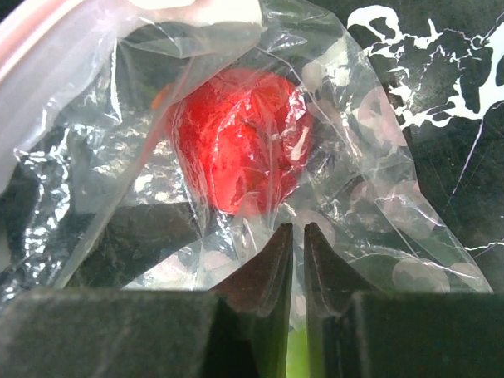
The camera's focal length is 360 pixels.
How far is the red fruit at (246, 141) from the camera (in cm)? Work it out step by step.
True size ≈ 5.5 cm
Edges: (219, 73), (273, 207)
Size in the image = √((273 − 219)² + (207 − 73)²) = 144 px
Depth = focal length × true size / size in the image = 360 × 5.5 / 144 = 13.8 cm
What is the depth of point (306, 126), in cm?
14.4
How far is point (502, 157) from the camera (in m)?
0.132
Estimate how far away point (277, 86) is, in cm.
13.7
